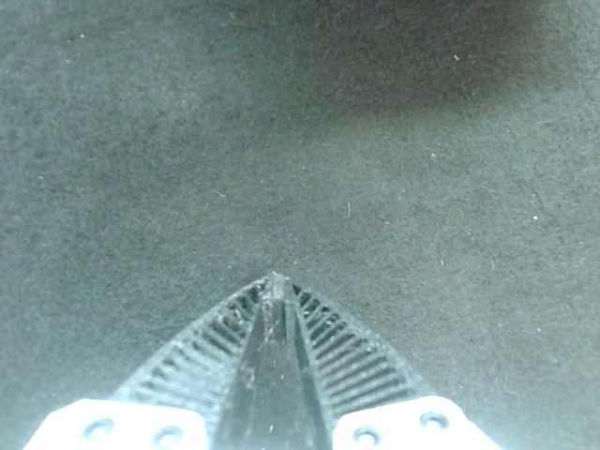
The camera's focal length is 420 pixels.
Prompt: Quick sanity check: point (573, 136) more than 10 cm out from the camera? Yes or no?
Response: Yes

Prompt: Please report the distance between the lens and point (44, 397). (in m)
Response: It's about 0.144 m away.

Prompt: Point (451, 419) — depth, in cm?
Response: Roughly 7.7 cm.

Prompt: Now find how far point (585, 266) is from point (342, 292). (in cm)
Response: I get 8.1 cm.

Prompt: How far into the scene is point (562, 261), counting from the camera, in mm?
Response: Around 142 mm.

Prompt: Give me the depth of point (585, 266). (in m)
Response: It's roughly 0.142 m from the lens.

